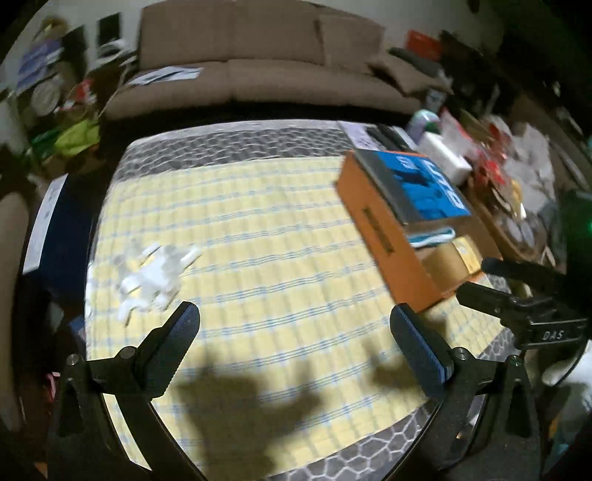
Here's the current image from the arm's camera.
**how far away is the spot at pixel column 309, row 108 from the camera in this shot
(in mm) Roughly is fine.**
Around 1026 millimetres

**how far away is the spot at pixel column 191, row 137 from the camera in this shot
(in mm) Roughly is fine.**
Around 490 millimetres

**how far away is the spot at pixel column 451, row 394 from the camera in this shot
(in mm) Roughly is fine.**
Around 46 millimetres

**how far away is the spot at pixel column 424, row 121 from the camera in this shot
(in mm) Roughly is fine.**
Around 626 millimetres

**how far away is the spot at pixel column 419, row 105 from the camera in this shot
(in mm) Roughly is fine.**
Around 1199 millimetres

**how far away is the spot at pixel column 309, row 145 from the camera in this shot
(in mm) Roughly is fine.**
Around 542 millimetres

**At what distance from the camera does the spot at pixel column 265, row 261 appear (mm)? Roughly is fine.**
Around 330 millimetres

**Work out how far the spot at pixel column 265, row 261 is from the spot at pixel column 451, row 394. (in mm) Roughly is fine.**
Around 298 millimetres

